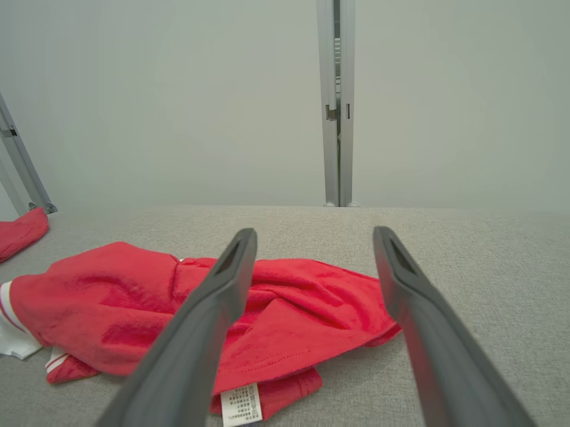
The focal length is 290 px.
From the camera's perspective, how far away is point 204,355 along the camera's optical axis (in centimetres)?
6.8

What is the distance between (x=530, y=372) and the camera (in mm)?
210

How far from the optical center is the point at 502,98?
1.974 feet

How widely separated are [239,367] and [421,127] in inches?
25.88

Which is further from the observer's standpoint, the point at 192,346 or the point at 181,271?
the point at 181,271

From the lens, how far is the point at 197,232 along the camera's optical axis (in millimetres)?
458

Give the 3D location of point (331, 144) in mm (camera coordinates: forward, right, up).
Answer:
(748, 121, 177)

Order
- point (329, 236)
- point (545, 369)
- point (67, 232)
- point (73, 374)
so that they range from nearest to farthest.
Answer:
1. point (545, 369)
2. point (73, 374)
3. point (329, 236)
4. point (67, 232)

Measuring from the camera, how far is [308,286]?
0.294 metres

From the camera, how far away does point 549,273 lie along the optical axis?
30.1cm

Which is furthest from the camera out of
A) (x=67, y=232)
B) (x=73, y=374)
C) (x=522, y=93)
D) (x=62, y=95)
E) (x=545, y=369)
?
(x=62, y=95)

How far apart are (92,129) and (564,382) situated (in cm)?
109.7

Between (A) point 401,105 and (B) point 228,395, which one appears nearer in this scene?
(B) point 228,395

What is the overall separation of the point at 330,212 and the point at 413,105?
1.217ft

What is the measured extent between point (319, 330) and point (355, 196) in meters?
0.598

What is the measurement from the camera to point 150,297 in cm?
27.2

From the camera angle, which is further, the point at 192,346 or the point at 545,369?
the point at 545,369

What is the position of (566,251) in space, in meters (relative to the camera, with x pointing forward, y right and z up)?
(0.334, 0.349, -0.048)

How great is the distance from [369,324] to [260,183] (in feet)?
2.065

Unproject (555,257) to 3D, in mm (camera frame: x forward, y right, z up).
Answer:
(325, 325, -53)

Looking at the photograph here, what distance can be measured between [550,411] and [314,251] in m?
0.258

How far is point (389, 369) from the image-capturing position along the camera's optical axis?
0.755ft

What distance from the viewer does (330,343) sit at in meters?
0.217
